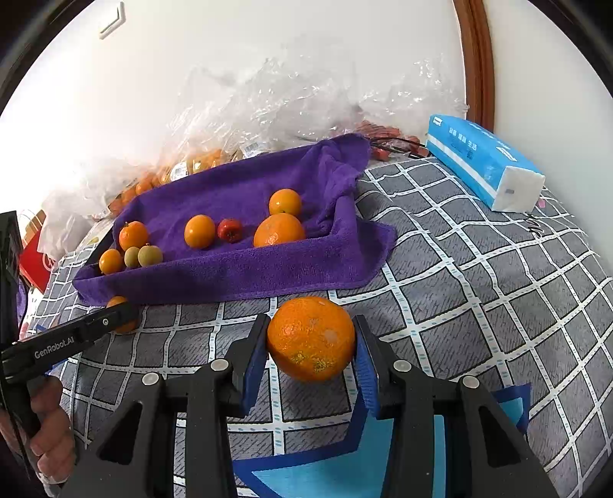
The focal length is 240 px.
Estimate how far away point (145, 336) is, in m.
0.16
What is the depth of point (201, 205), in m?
0.29
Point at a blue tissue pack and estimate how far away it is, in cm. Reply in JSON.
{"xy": [503, 179], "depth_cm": 15.5}
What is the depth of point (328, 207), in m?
0.19
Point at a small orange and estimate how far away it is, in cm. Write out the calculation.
Location: (286, 199)
Edge pixels: (269, 200), (301, 203)
Size in pixels = √((301 − 269)² + (203 − 200)²) = 32 px
Real size ≈ 3.0 cm
Depth = focal length × real size / size in pixels = 240 × 3.0 / 32 = 22.5 cm
